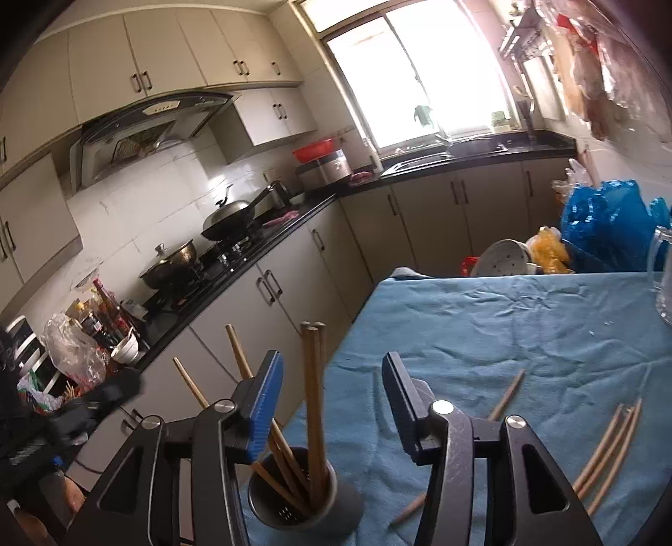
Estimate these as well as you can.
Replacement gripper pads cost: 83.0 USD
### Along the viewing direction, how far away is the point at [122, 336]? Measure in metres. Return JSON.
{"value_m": 0.73}

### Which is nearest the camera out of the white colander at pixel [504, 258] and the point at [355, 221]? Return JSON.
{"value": "white colander at pixel [504, 258]"}

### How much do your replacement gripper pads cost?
The replacement gripper pads cost 83.0 USD.

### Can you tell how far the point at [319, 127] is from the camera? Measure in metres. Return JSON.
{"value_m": 1.79}

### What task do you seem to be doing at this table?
Putting chopsticks into a holder

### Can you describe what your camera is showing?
Black gripper fingers reach over a table with a blue cover, where chopsticks stand in a dark cup and others lie loose, in a kitchen with light cabinets, a stove and a bright window.

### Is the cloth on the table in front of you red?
No, it's blue.

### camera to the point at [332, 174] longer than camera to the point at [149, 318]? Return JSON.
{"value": true}

